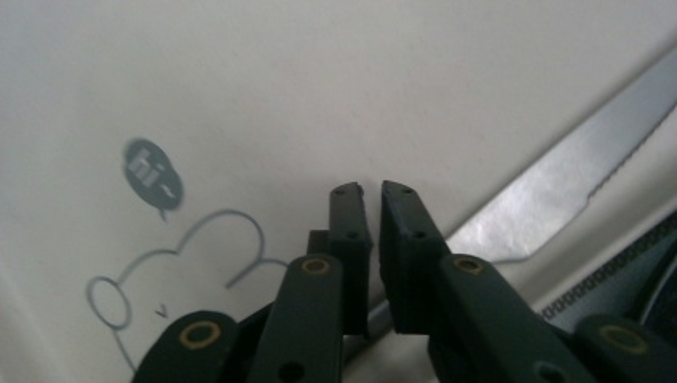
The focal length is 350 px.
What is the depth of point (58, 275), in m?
0.135
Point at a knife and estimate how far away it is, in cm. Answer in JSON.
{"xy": [546, 195], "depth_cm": 10.9}
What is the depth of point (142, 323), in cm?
12.8
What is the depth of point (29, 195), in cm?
13.9
